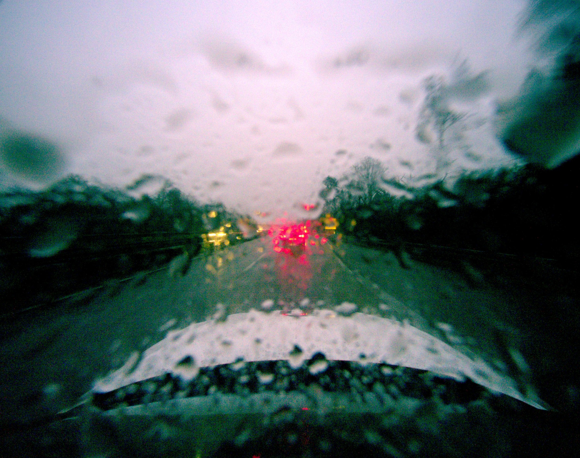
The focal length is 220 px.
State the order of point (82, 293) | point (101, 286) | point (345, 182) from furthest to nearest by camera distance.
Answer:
point (345, 182) → point (101, 286) → point (82, 293)

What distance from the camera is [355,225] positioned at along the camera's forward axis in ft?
145

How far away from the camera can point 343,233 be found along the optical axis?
4470 centimetres

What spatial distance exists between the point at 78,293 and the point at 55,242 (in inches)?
109

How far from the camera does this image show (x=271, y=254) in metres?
14.1

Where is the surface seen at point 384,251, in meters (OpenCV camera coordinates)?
(5.86, 1.55, 14.03)

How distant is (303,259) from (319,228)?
3170cm

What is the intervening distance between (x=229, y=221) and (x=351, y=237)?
88.0 ft

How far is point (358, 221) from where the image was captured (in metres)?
44.0

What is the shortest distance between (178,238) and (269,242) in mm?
6162

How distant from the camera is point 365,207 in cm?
5619

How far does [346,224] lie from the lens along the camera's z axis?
44.6 metres

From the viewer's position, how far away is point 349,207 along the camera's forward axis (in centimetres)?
4438

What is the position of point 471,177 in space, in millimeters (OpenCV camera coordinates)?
(31024, -8692, 37881)

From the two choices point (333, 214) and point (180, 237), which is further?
point (333, 214)

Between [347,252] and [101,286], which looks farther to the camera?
[347,252]

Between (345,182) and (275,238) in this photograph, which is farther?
(345,182)

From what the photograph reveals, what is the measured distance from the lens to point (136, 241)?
10.4 meters

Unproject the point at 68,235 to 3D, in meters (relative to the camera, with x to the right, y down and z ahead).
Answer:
(-7.50, 0.26, 7.20)

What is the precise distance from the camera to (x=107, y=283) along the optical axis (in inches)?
248

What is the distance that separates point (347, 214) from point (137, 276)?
40774 millimetres

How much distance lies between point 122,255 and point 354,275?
8.88 metres

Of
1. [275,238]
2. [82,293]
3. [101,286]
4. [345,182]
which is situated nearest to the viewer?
[82,293]
